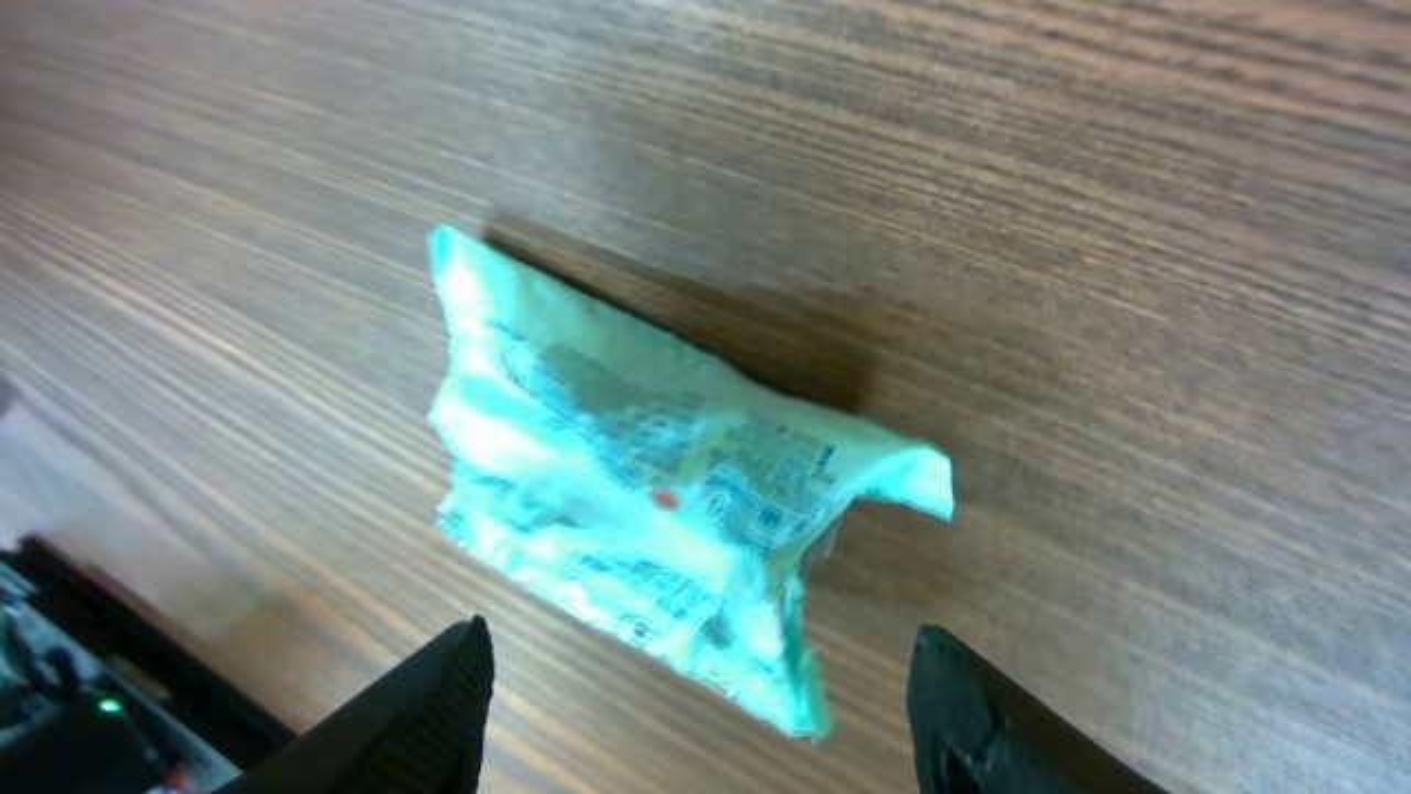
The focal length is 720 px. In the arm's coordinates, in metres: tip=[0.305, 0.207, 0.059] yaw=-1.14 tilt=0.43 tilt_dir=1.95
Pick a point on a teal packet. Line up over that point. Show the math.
Teal packet: pixel (653, 481)
Going straight down, the gripper lands at: (777, 535)
Offset right in the picture ≈ -0.026 m
Offset up in the picture ≈ 0.001 m
Picture right, in the arm's axes = (cos(yaw), sin(yaw)) = (cos(-1.14), sin(-1.14)) = (0.418, -0.909)
Picture up, in the arm's axes = (-sin(yaw), cos(yaw)) = (0.909, 0.418)
Move = offset right × picture right + offset up × picture up = -0.026 × (0.418, -0.909) + 0.001 × (0.909, 0.418) = (-0.010, 0.024) m
Goal = tip + move = (0.305, 0.207) + (-0.010, 0.024) = (0.295, 0.231) m
Length of the move = √((-0.010)² + 0.024²) = 0.026 m
Lined up before the move (within 0.02 m)? 0.026 ≥ 0.02, so no
